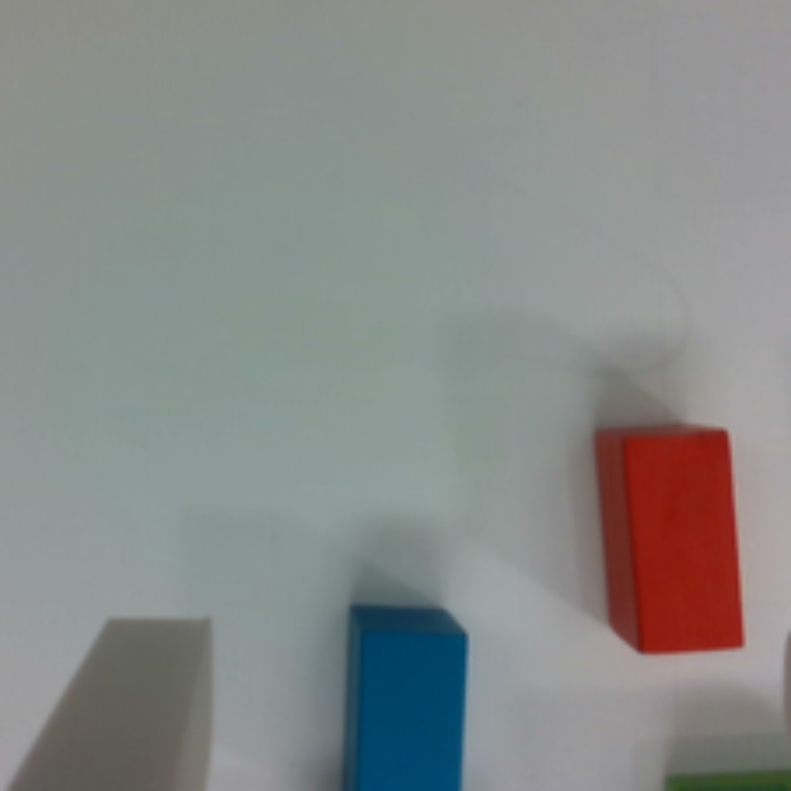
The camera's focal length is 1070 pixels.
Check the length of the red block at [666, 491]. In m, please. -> Roughly 0.060 m at its longest.
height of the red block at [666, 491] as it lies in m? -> I'd say 0.028 m.
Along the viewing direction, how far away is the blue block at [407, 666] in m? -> The camera is 0.291 m from the blue block at [407, 666].
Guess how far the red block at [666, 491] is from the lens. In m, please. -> It's roughly 0.288 m from the lens.
